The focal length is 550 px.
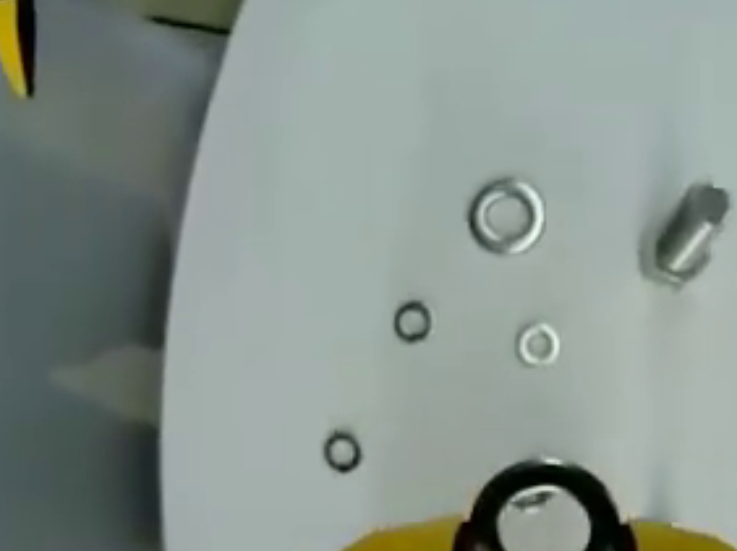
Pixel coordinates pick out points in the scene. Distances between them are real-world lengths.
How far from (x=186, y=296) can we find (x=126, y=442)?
93 millimetres

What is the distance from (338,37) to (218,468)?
0.247 m

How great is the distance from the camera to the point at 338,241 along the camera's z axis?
27.5 cm

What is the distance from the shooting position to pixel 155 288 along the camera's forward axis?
0.313 m

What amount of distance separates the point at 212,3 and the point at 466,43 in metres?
1.463

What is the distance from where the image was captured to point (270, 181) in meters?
0.297

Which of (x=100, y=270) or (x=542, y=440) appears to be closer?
(x=542, y=440)

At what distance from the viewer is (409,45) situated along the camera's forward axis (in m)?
0.295

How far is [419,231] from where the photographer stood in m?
0.264

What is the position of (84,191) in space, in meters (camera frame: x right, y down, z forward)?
(-0.171, -0.048, 0.296)

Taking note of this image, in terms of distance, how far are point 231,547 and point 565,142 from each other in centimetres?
26.4

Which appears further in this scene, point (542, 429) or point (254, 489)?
point (254, 489)

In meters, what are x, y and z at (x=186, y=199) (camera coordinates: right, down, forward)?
(-0.113, -0.045, 0.325)

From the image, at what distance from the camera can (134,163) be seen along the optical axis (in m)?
0.323

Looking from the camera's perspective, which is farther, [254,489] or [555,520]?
[254,489]

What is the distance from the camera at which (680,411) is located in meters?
0.207

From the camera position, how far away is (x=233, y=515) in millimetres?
258

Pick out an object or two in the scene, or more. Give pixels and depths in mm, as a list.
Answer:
- held washer (539, 526): 214 mm
